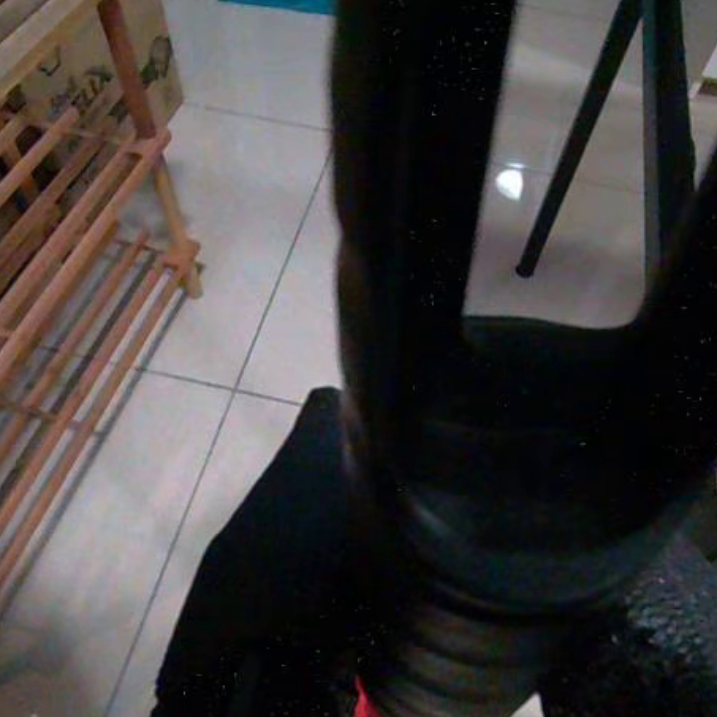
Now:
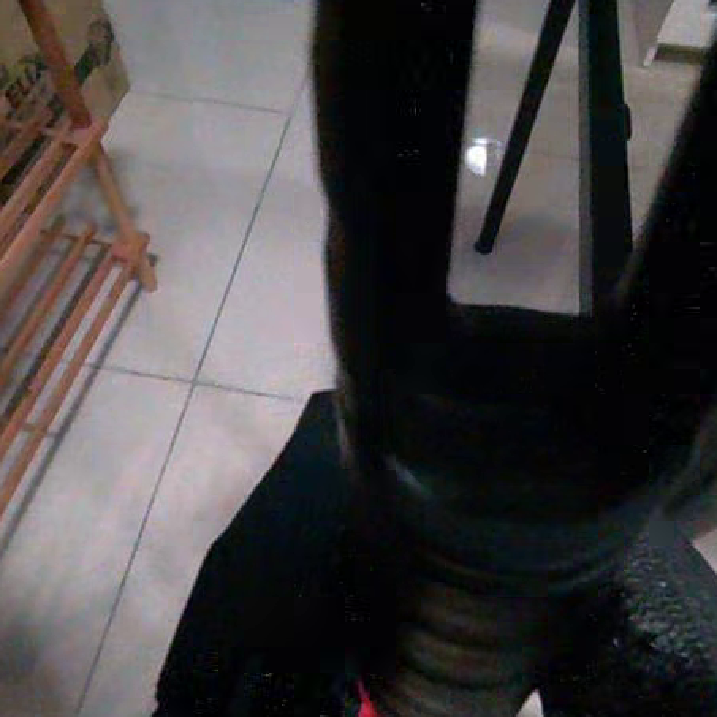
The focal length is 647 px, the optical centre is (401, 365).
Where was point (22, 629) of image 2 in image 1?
[59, 623]
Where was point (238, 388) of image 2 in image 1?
[277, 398]
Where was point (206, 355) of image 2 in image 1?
[248, 363]
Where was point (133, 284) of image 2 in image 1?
[180, 291]
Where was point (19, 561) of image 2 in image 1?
[59, 555]
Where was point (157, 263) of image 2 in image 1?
[203, 271]
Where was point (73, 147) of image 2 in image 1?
[137, 157]
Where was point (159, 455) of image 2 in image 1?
[197, 459]
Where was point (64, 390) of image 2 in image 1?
[109, 391]
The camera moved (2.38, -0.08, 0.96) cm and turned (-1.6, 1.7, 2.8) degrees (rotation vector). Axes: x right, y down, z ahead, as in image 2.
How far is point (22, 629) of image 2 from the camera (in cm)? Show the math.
Match in image 1: (59, 623)
Lens distortion: small
With the camera's turn undone = (59, 623) rotated by (1.6, -1.7, -2.8) degrees = (51, 623)
Parallax in x = 51 - 22 = 29 px
Pixels from centre = 51 - 401 = -350 px
Depth = (focal length × move right - pixels from centre × move ahead) / parallax = (647 × 2.38 - (-350) × 0.96) / 29 = (1539.86 - (-336)) / 29 = 1875.86 / 29 = 64.7 cm
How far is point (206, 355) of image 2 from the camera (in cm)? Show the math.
Match in image 1: (248, 363)
Lens distortion: small
With the camera's turn undone = (248, 363) rotated by (1.6, -1.7, -2.8) degrees = (227, 353)
Parallax in x = 227 - 206 = 21 px
Pixels from centre = 227 - 401 = -174 px
Depth = (focal length × move right - pixels from centre × move ahead) / parallax = (647 × 2.38 - (-174) × 0.96) / 21 = (1539.86 - (-167.04)) / 21 = 1706.9 / 21 = 81.3 cm
